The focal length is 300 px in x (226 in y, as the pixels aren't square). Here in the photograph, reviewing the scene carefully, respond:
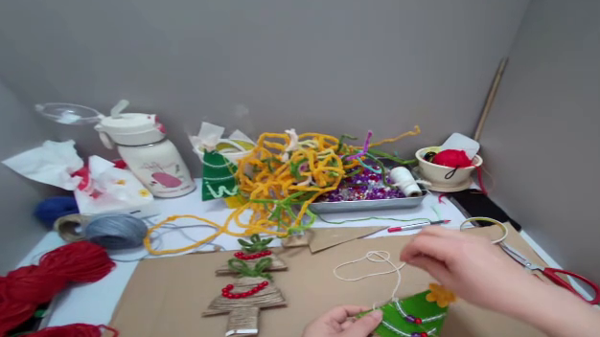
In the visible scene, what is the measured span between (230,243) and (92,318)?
0.194 meters

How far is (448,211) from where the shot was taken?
52.6cm

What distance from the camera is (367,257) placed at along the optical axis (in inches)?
16.20

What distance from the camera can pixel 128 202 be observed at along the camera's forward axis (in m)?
0.562

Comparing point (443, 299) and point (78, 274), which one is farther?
point (78, 274)

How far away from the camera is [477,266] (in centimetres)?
19.5

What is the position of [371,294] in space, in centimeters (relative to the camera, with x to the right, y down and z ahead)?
(8.8, 21.5, 34.7)

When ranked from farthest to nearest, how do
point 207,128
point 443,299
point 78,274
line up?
point 207,128, point 78,274, point 443,299

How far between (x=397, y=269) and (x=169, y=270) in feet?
1.053

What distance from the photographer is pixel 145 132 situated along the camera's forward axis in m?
0.582

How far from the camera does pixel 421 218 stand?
0.507 metres

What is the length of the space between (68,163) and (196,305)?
15.73 inches

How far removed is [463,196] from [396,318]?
419 millimetres

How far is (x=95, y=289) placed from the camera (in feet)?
1.396

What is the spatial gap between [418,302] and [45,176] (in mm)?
592

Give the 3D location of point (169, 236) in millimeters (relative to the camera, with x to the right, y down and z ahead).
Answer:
(-200, 144, 514)

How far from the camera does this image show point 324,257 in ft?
1.386

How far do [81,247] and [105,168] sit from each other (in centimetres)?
16.0

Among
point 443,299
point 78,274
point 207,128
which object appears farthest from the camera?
point 207,128

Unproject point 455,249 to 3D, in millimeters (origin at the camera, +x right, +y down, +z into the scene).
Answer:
(124, 83, 210)

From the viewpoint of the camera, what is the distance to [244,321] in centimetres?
32.1
